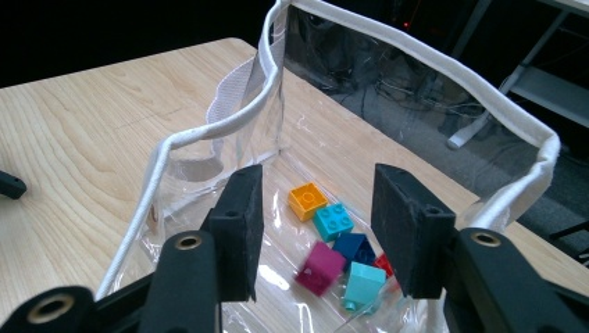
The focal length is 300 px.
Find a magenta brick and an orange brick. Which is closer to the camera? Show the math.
Magenta brick: pixel (321, 267), depth ~ 26.8 cm
Orange brick: pixel (309, 201), depth ~ 32.6 cm
Depths: 26.8 < 32.6
Closer: magenta brick
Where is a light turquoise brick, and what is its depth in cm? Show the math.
Pixel: (363, 285)
Edge pixels: (359, 307), (369, 265)
Size in the image = sqrt((369 - 359)**2 + (307 - 265)**2) = 43 px
Actual size ~ 3.8 cm
Distance from the camera = focal length * actual size / size in the image = 300 * 3.8 / 43 = 26.5 cm
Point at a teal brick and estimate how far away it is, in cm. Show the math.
Pixel: (332, 222)
Edge pixels: (317, 229), (347, 212)
Size in the image = sqrt((347 - 317)**2 + (229 - 212)**2) = 34 px
Actual size ~ 3.7 cm
Distance from the camera = focal length * actual size / size in the image = 300 * 3.7 / 34 = 32.6 cm
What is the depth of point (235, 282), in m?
0.073
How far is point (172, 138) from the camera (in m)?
0.128
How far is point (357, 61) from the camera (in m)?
0.251
